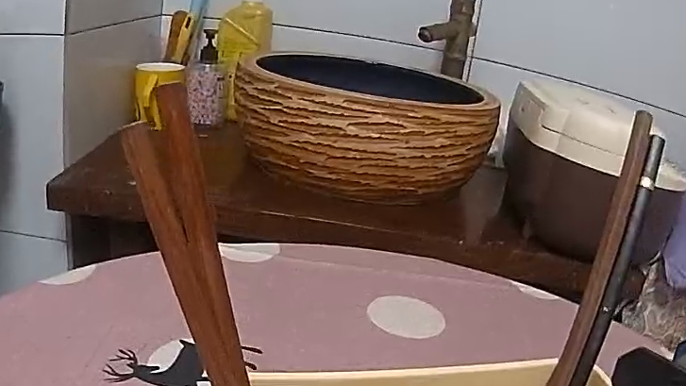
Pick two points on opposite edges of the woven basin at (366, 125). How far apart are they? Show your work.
True size: about 34.2 cm
Opposite edges: (234, 112), (488, 150)
Size in pixels = sqrt((488 - 234)^2 + (150 - 112)^2) = 257 px
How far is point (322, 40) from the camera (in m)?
1.014
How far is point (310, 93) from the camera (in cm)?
65.5
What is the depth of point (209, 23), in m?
1.023
